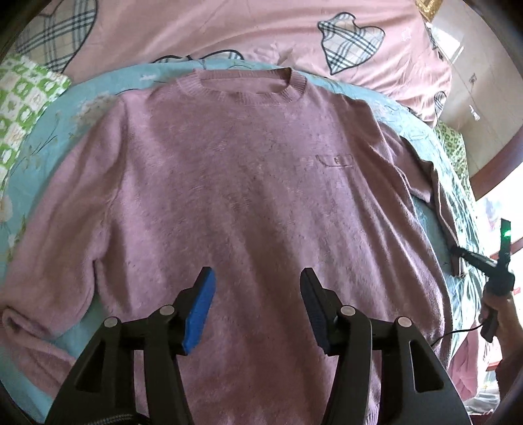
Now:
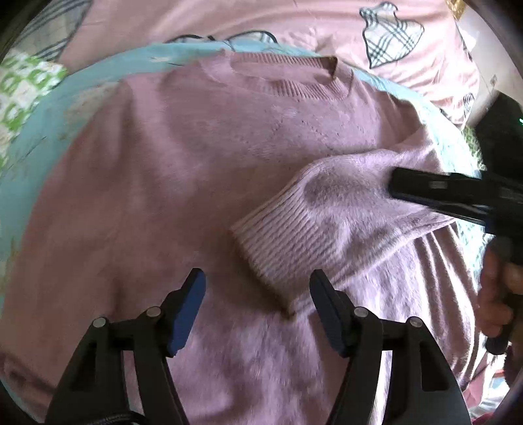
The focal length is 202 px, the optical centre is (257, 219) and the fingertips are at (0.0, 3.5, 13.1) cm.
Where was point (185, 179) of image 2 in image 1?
[162, 165]
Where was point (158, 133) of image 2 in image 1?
[145, 135]
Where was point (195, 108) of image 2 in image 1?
[171, 116]
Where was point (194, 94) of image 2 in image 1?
[171, 106]
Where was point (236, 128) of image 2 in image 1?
[199, 130]
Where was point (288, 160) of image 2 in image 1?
[237, 151]
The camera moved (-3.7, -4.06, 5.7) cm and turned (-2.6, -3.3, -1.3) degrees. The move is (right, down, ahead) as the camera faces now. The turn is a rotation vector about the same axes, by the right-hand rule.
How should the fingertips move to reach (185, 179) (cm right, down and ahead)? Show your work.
In image 1: (162, 165)
Lens distortion: too large to triangulate
Depth by eye ≈ 15.0 cm
Right of the camera ≈ -5.7 cm
Down from the camera ≈ -3.2 cm
From the fingertips = (right, down, depth) − fingertips = (-5.7, -3.2, 15.0) − (0.0, 3.5, 13.1) = (-5.7, -6.7, 1.9) cm
Between the fingers? no
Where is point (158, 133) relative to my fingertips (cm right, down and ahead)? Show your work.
In image 1: (145, 135)
Lens distortion: too large to triangulate
Depth by eye ≈ 15.5 cm
Right of the camera ≈ -9.0 cm
Down from the camera ≈ -7.8 cm
From the fingertips = (right, down, depth) − fingertips = (-9.0, -7.8, 15.5) − (0.0, 3.5, 13.1) = (-9.0, -11.3, 2.4) cm
Between the fingers? no
